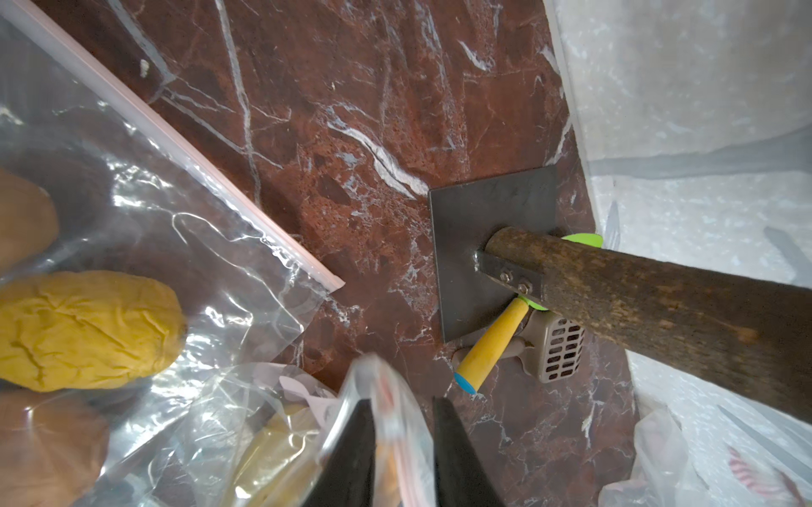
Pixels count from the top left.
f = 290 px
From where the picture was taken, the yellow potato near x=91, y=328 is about 13.8 cm away.
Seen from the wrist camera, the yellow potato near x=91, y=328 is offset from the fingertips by 15.3 cm to the left.
